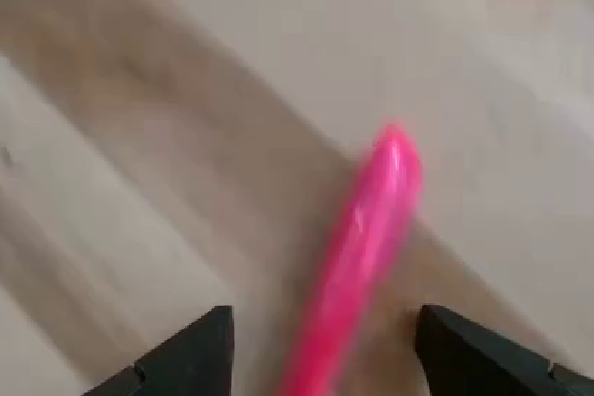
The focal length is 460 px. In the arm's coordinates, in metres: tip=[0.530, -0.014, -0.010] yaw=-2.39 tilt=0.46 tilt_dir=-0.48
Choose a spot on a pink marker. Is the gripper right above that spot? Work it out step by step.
Pink marker: pixel (345, 301)
Where the gripper would land: (332, 323)
Offset right in the image ≈ 0.003 m
Offset up in the image ≈ 0.006 m
Image right, in the arm's axes = (cos(yaw), sin(yaw)) = (cos(-2.39), sin(-2.39)) = (-0.731, -0.683)
Image up, in the arm's axes = (-sin(yaw), cos(yaw)) = (0.683, -0.731)
Move = offset right × image right + offset up × image up = 0.003 × (-0.731, -0.683) + 0.006 × (0.683, -0.731) = (0.002, -0.006) m
New position = tip + move = (0.530, -0.014) + (0.002, -0.006) = (0.532, -0.020) m
Length of the move = √(0.002² + (-0.006)²) = 0.006 m
Lined up (within 0.02 m)? 0.006 < 0.02, so yes
